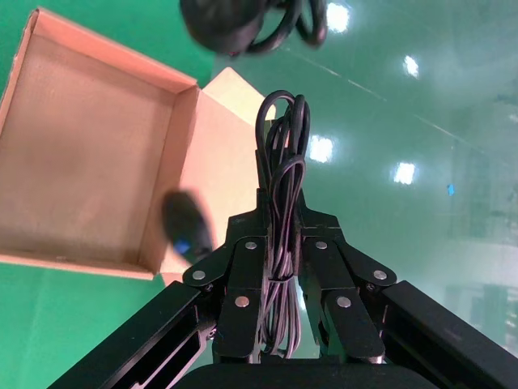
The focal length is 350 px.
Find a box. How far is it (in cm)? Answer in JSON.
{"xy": [112, 134], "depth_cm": 42.3}
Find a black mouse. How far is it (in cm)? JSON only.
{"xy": [187, 230], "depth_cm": 43.6}
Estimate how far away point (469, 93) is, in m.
1.047
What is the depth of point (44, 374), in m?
0.377
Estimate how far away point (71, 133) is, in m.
0.396
